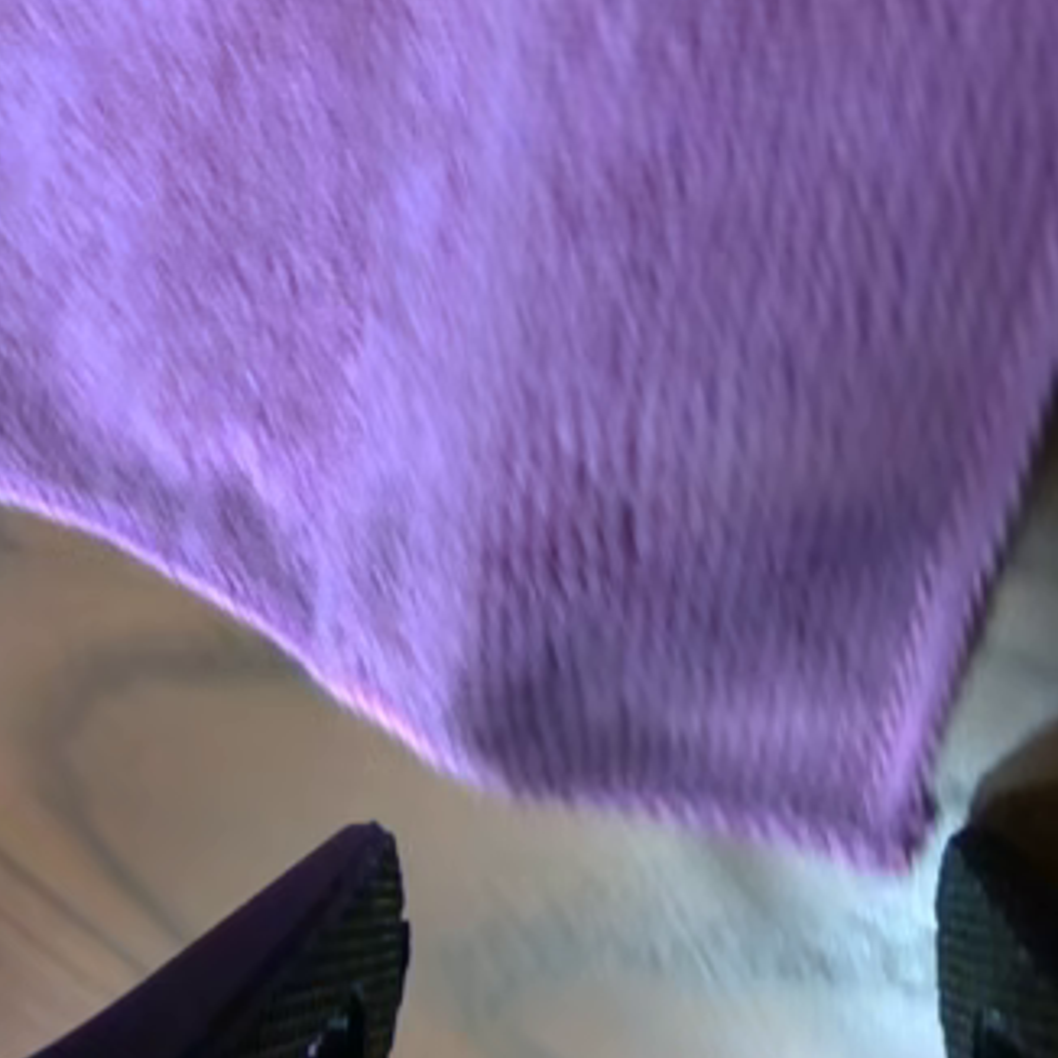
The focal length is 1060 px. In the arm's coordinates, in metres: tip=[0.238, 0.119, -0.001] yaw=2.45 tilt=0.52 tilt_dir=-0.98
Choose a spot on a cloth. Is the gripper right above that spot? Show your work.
Cloth: pixel (475, 280)
Where the gripper would land: (729, 834)
Gap right in the picture ≈ -0.028 m
Gap up in the picture ≈ 0.054 m
Picture right, in the arm's axes = (cos(yaw), sin(yaw)) = (cos(2.45), sin(2.45)) = (-0.770, 0.638)
Picture up, in the arm's axes = (-sin(yaw), cos(yaw)) = (-0.638, -0.770)
Move = gap right × picture right + gap up × picture up = -0.028 × (-0.770, 0.638) + 0.054 × (-0.638, -0.770) = (-0.013, -0.059) m
Goal = tip + move = (0.238, 0.119) + (-0.013, -0.059) = (0.225, 0.060) m
Length of the move = √((-0.013)² + (-0.059)²) = 0.060 m
Lined up (within 0.02 m)? 0.060 ≥ 0.02, so no
